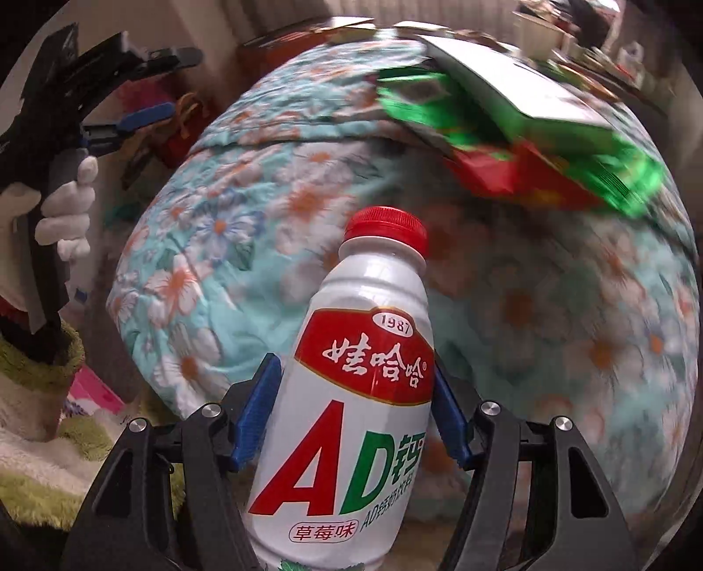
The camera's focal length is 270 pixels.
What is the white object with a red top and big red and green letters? A drink bottle
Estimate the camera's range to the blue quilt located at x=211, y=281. about 0.171 meters
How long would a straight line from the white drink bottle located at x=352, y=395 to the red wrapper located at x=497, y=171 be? about 0.119 meters
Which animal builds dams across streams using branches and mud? The beaver
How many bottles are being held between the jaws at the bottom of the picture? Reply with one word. One
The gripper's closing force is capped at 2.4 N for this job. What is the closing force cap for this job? 2.4 N
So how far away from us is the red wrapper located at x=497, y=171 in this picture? about 0.109 meters
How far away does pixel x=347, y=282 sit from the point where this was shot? about 0.098 meters
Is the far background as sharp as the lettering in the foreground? No, it's blurrier
